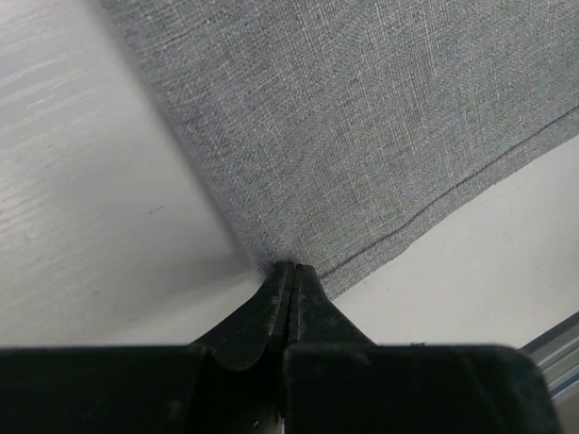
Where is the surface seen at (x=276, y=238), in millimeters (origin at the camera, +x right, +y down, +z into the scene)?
(-5, 8, 148)

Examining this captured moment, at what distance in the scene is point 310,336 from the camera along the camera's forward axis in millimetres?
81

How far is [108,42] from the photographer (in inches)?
4.00

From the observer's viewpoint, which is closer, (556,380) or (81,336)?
(81,336)

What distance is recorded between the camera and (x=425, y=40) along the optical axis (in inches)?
5.24

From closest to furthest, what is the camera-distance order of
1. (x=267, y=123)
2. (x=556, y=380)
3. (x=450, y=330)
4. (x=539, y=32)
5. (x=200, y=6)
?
(x=200, y=6) < (x=267, y=123) < (x=539, y=32) < (x=450, y=330) < (x=556, y=380)

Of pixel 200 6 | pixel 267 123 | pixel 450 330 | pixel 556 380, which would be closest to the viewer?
pixel 200 6

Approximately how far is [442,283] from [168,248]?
134mm

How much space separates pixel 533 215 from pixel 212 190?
0.166 meters

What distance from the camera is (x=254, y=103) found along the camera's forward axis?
0.122m

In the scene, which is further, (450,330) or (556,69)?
(450,330)

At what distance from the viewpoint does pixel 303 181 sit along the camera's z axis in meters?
0.141

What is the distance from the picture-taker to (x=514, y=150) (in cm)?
17.5

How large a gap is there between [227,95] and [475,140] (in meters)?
0.103

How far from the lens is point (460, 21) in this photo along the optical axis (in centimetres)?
13.4

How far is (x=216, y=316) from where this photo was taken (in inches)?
6.17

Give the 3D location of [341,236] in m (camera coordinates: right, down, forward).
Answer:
(0.020, 0.008, 0.160)

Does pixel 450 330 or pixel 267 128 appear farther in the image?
pixel 450 330

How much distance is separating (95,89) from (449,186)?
133 mm

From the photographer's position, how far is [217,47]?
0.362 ft

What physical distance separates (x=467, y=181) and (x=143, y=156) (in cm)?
12.9

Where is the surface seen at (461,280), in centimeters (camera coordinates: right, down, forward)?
(8.8, 3.2, 20.7)

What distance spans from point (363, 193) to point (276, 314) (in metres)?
0.073
